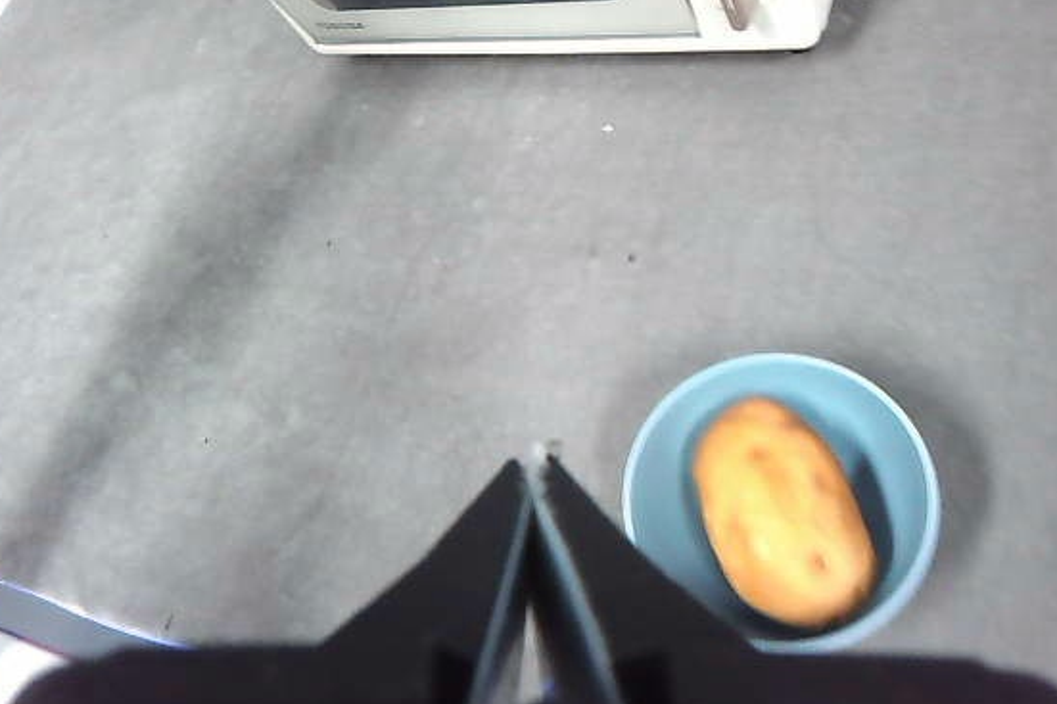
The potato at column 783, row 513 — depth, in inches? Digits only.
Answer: 13.3
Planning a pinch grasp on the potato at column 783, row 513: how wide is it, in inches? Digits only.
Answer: 2.4
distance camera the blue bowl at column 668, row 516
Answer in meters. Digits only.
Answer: 0.380
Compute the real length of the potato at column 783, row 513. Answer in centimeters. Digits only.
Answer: 9.3
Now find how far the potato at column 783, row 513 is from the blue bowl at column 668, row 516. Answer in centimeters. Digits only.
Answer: 5.8
